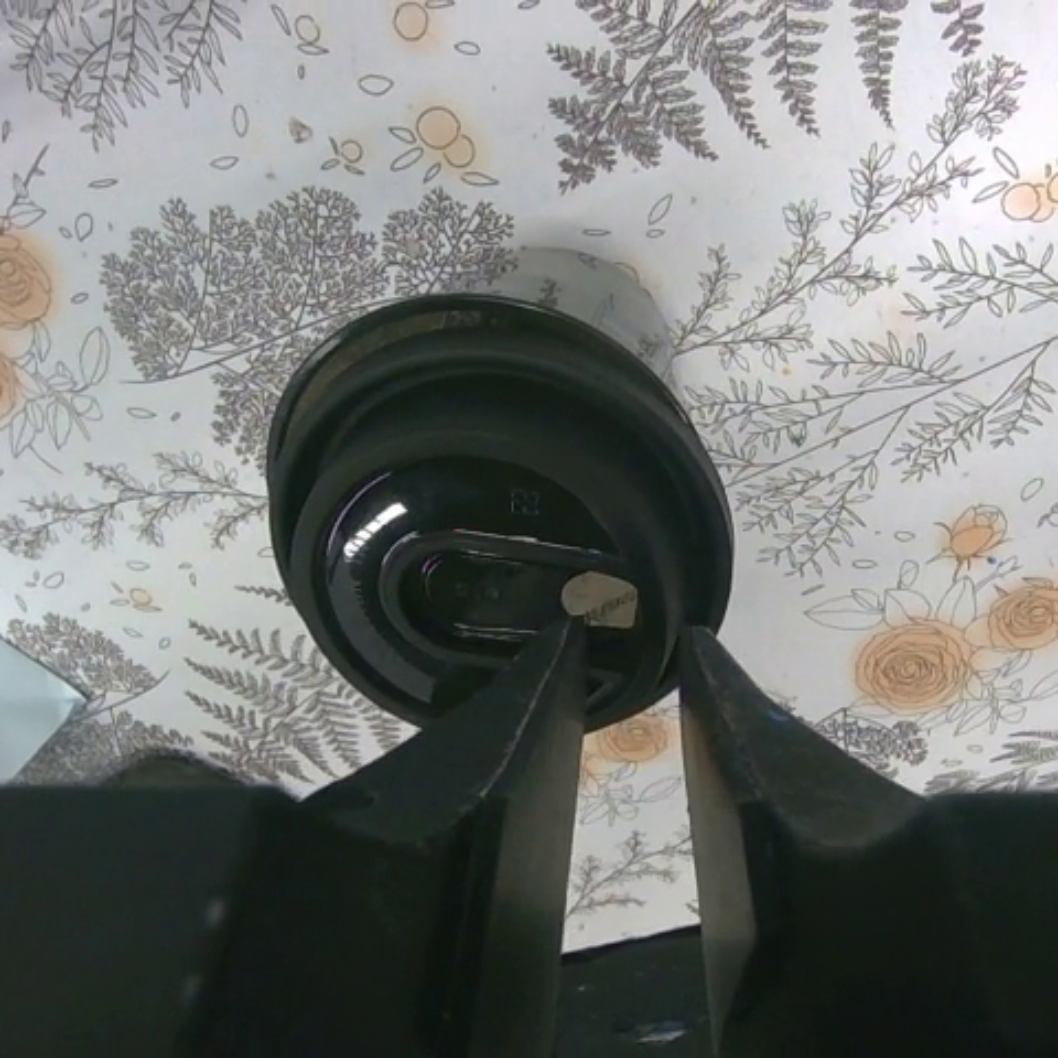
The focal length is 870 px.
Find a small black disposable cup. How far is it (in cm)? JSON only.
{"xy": [490, 468], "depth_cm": 14.3}
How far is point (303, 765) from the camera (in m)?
0.352
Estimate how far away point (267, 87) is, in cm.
21.8
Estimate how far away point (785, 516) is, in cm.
27.1
